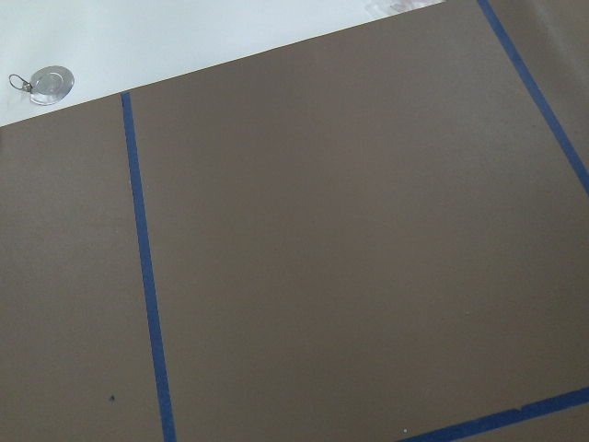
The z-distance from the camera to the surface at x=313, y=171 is 0.41 m.
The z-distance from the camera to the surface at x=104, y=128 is 0.46 m.
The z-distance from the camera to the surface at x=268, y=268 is 0.38 m.
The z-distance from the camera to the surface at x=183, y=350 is 0.37 m.
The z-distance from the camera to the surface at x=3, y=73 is 0.51 m.
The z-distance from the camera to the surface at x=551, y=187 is 0.38 m.
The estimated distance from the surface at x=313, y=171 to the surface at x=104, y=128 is 0.23 m.
